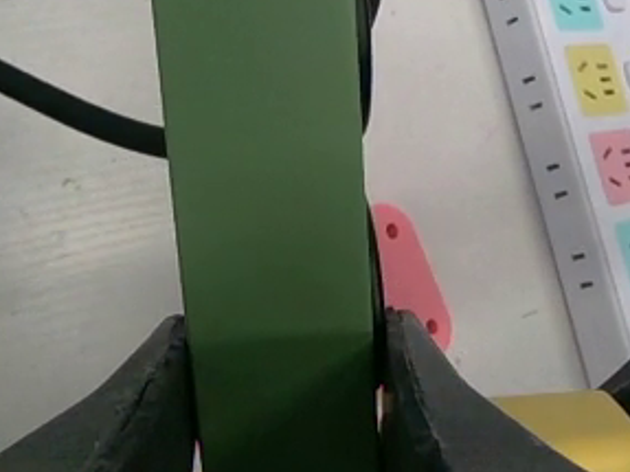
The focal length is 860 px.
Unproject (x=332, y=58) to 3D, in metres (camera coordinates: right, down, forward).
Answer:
(0.002, -0.025, 0.117)

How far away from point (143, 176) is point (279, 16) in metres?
0.193

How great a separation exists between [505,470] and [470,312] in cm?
28.7

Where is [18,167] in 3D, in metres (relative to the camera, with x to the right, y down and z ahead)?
(-0.096, -0.022, 0.278)

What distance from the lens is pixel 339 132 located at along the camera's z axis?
120 millimetres

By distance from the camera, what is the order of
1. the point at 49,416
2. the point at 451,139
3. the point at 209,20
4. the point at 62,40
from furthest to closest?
the point at 451,139 → the point at 62,40 → the point at 49,416 → the point at 209,20

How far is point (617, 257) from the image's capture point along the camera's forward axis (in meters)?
0.376

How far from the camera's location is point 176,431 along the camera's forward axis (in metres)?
0.121

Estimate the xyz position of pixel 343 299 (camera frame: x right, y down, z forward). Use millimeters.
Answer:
(4, 9, 125)

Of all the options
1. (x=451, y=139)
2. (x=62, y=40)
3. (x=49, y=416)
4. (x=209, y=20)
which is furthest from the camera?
(x=451, y=139)

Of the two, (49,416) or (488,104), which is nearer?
(49,416)

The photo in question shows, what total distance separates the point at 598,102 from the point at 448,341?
0.465 ft

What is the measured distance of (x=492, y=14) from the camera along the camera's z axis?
1.316ft

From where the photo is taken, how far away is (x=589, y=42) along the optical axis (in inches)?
15.63

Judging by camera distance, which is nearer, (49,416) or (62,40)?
(49,416)

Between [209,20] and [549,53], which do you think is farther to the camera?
[549,53]

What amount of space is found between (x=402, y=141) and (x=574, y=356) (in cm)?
12.8

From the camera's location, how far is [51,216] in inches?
11.04

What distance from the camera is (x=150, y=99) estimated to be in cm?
30.7

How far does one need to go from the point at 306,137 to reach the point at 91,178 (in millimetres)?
186

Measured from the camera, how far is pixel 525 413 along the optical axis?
0.151m

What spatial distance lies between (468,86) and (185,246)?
29.2 cm

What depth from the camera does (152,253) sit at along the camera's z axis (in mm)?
296
